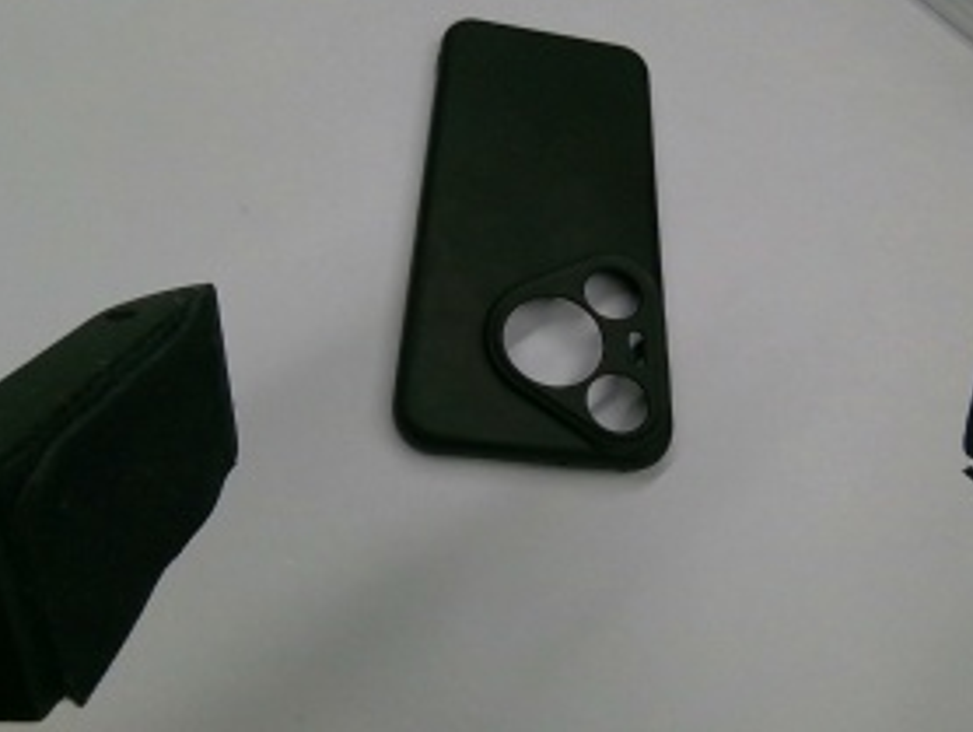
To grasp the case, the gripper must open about 7.5 centimetres.
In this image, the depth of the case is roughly 23.8 centimetres.
